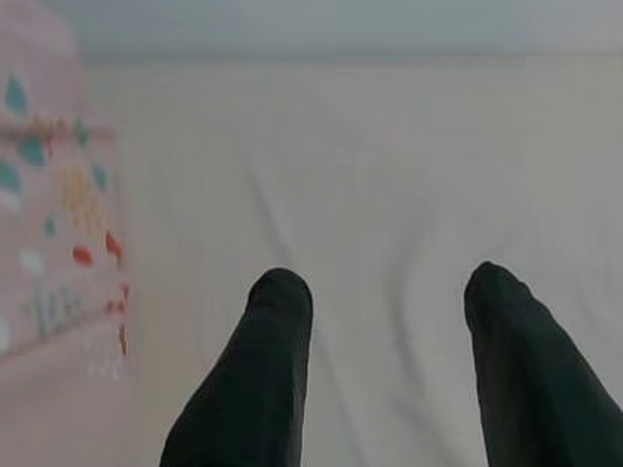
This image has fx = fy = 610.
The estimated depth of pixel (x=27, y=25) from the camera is 51 cm.
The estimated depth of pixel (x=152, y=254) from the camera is 59 cm.
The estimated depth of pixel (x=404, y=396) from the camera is 50 cm.
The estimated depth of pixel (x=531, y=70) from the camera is 95 cm.
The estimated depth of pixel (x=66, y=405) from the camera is 34 cm.
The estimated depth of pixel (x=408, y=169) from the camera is 73 cm.
